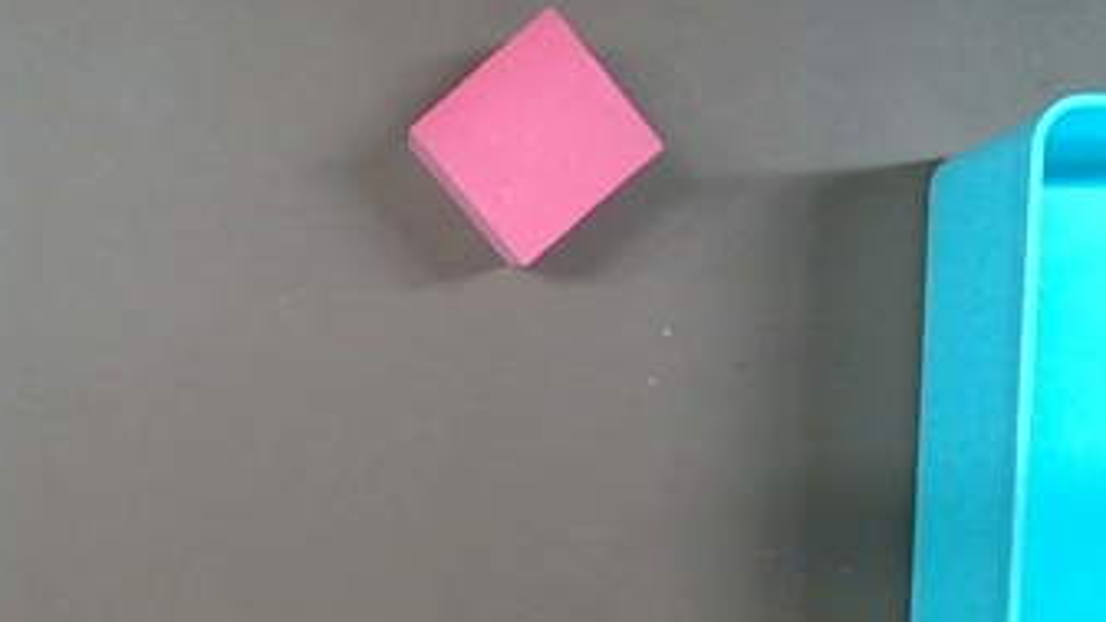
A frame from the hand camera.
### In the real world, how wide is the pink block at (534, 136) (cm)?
Just about 6.3 cm.

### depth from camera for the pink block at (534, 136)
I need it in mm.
Its depth is about 415 mm.

